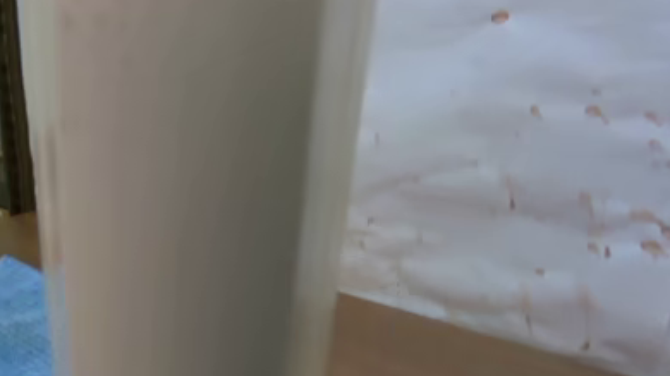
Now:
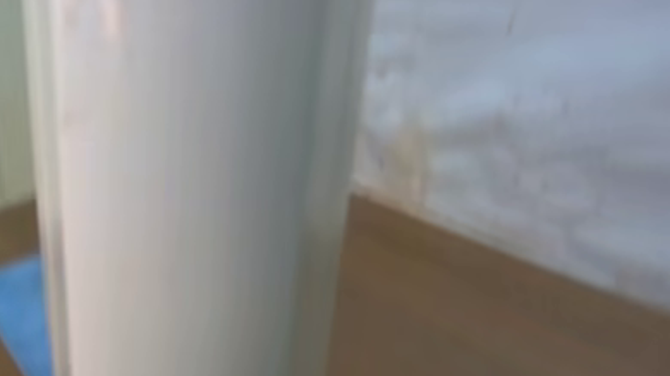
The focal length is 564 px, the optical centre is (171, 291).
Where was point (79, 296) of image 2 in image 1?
moved
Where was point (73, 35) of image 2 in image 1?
moved
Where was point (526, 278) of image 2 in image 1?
[364, 314]
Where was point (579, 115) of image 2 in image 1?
[392, 146]
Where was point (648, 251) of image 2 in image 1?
[470, 275]
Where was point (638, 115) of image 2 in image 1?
[441, 141]
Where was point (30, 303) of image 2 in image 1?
out of view
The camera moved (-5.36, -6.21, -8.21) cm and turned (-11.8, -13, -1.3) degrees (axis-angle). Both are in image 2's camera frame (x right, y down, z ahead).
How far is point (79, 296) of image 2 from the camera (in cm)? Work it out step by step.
Same point in image 1: it moved, so can't triangulate
Depth: about 5.5 cm
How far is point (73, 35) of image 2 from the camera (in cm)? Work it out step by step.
Same point in image 1: it moved, so can't triangulate
Depth: about 4.7 cm
